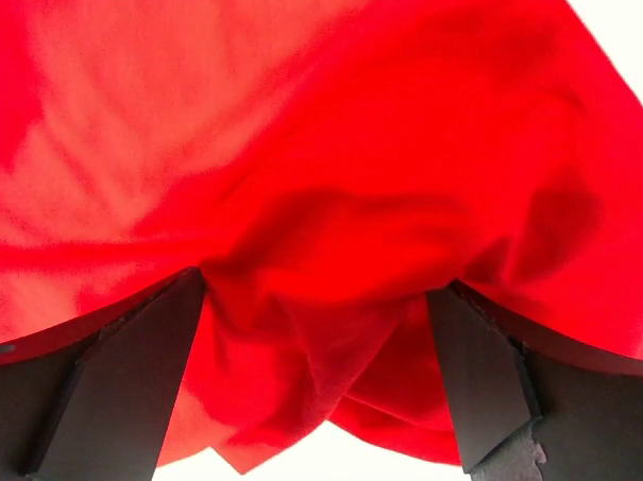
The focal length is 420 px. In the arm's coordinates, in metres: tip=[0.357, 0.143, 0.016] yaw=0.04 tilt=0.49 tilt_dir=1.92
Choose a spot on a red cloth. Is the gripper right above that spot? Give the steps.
Red cloth: pixel (347, 141)
Spot straight below the gripper: (314, 278)
Offset right in the picture ≈ 0.011 m
Offset up in the picture ≈ 0.050 m
Picture right, in the arm's axes = (cos(yaw), sin(yaw)) = (cos(0.04), sin(0.04)) = (0.999, 0.040)
Picture up, in the arm's axes = (-sin(yaw), cos(yaw)) = (-0.040, 0.999)
Move = offset right × picture right + offset up × picture up = 0.011 × (0.999, 0.040) + 0.050 × (-0.040, 0.999) = (0.009, 0.050) m
Target = tip + move = (0.357, 0.143) + (0.009, 0.050) = (0.366, 0.193) m
Distance to move = √(0.009² + 0.050²) = 0.051 m
Lined up (within 0.02 m)? 0.051 ≥ 0.02, so no
